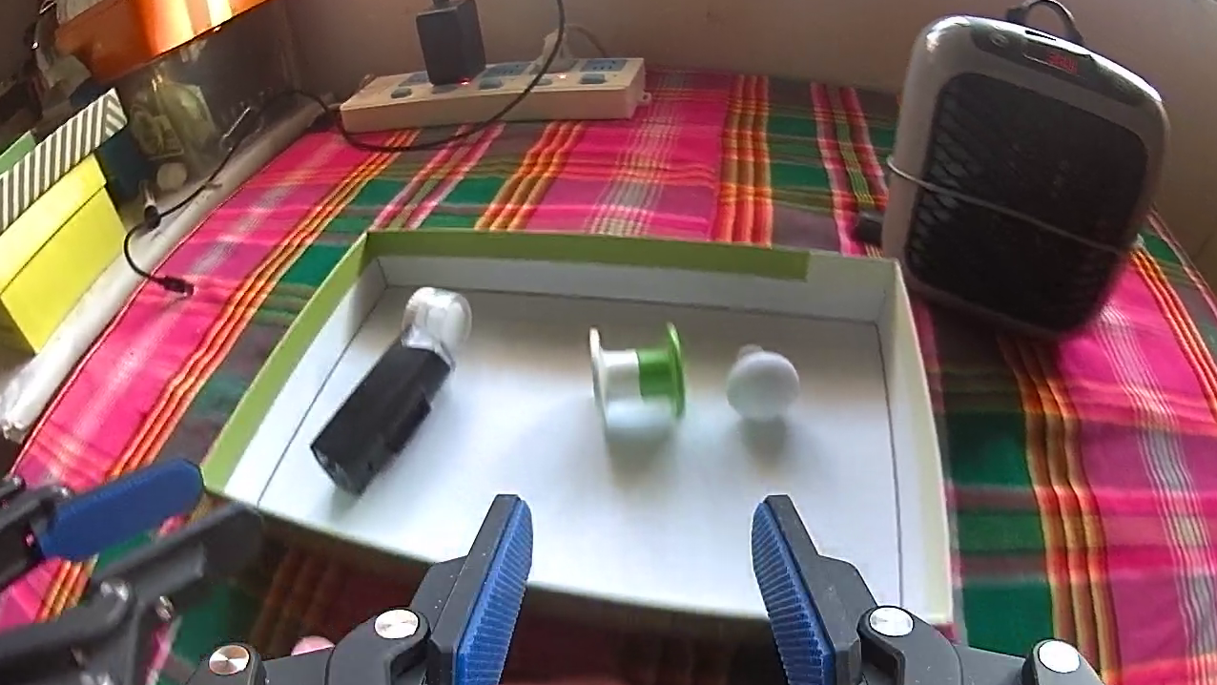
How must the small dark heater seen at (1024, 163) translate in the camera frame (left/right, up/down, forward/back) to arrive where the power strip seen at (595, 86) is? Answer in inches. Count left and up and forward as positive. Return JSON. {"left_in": 7.0, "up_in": 4.8, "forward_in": 8.2}
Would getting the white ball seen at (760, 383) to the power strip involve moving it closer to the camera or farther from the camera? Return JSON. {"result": "farther"}
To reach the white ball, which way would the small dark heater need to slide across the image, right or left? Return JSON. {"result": "left"}
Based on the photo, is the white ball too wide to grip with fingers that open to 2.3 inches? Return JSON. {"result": false}
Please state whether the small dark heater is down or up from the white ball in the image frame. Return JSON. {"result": "up"}
